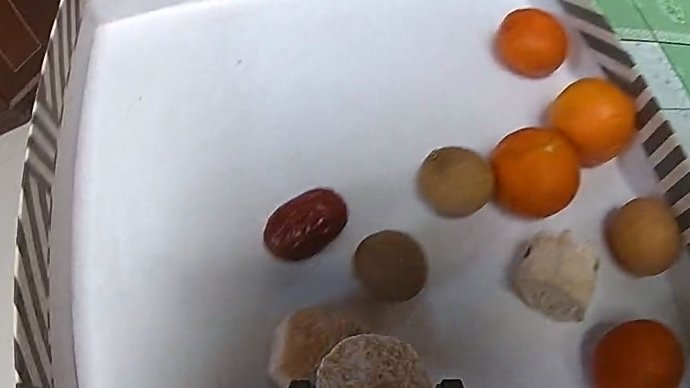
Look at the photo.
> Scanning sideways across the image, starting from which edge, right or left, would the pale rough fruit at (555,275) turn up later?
left
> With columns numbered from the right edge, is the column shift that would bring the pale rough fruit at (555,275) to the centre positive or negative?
positive
